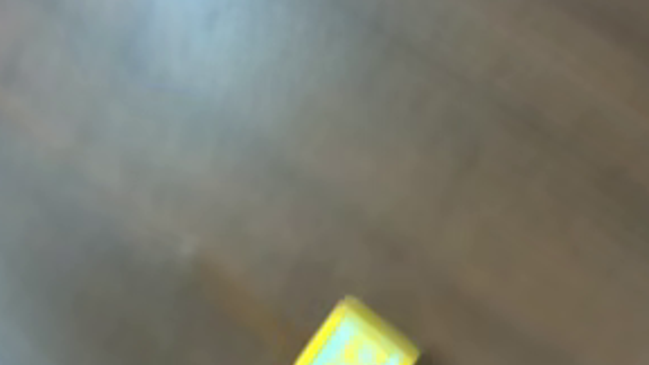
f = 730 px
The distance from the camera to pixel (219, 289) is 10.6 inches.
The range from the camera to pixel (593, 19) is 9.7 inches.
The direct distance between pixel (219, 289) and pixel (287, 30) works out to 3.9 inches.
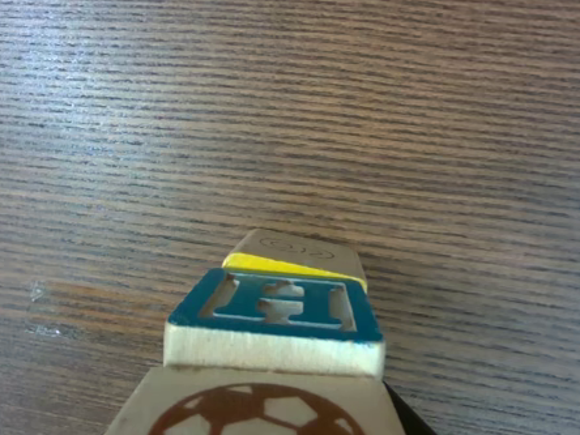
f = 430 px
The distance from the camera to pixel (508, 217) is 4.4 inches.
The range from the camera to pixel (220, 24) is 4.4 inches.
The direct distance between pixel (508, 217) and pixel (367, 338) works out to 2.7 inches.
